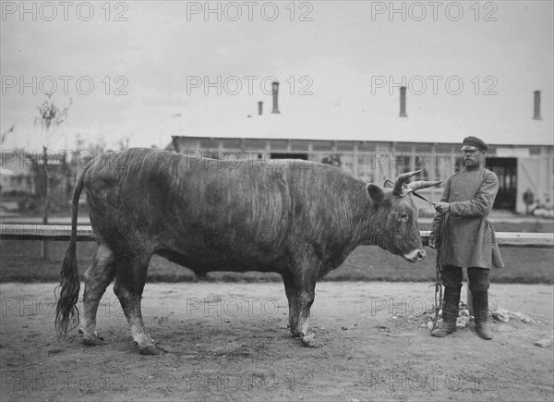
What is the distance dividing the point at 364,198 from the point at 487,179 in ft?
4.86

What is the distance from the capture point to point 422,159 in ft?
72.0

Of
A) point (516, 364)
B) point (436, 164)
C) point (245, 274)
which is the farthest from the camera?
point (436, 164)

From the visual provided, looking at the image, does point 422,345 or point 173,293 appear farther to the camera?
point 173,293

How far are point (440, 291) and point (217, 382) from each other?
10.9ft

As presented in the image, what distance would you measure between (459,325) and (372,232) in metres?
1.78

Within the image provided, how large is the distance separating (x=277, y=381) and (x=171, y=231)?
1682 mm

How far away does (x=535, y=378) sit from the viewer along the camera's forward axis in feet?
15.6

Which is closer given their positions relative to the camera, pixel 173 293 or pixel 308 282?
pixel 308 282

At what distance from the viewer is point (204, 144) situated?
2173 cm

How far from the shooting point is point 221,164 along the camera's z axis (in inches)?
203

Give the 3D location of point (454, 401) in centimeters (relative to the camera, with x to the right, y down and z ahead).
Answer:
(143, 162, 416)

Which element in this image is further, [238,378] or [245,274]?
[245,274]

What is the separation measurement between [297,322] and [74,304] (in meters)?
2.34

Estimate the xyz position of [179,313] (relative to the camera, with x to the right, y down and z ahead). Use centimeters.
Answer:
(-126, 145, 665)

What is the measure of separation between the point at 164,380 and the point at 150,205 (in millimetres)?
1566

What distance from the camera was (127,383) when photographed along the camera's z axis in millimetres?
4164

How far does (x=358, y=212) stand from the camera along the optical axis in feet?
18.2

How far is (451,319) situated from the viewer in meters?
6.08

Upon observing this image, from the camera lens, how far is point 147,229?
482 cm

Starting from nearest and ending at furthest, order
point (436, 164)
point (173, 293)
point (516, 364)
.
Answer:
1. point (516, 364)
2. point (173, 293)
3. point (436, 164)

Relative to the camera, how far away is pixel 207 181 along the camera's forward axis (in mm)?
4984

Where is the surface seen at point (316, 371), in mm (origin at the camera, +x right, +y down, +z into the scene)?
(351, 1521, 4617)
